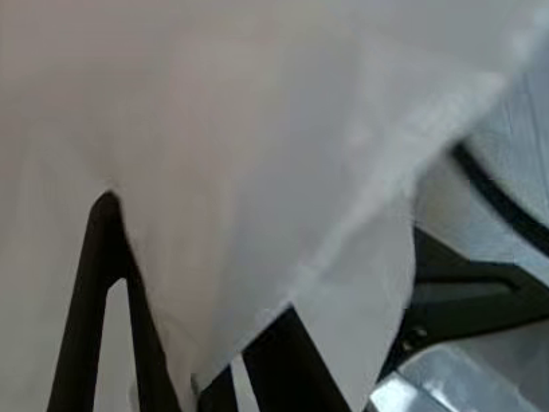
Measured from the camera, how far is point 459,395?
24.09 inches

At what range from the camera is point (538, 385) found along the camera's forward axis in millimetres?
654

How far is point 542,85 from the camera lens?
94.2 cm

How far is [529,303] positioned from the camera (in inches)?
25.08
